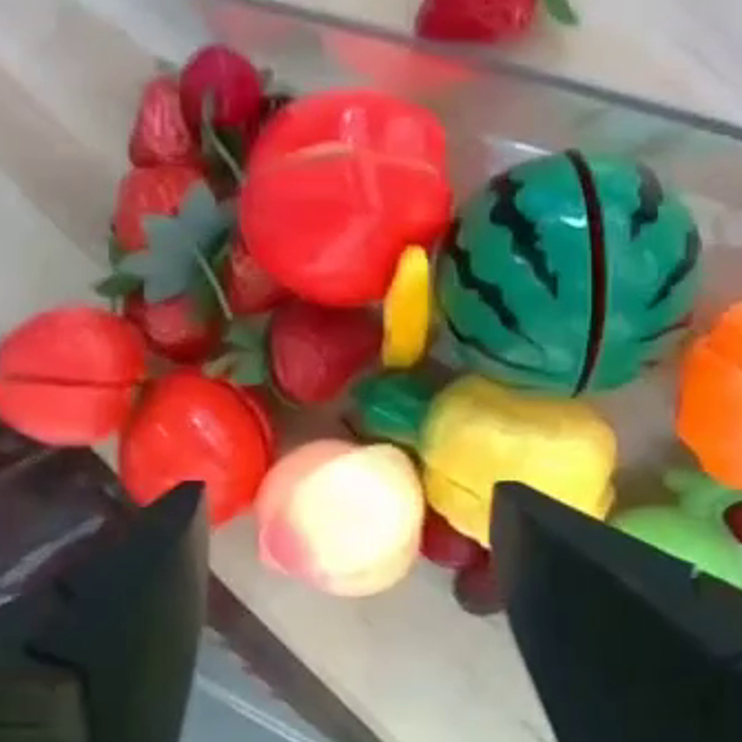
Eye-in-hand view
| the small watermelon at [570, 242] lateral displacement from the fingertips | 4.7cm to the right |
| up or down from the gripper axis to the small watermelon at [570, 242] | up |
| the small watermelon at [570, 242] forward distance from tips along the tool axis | 6.1cm |
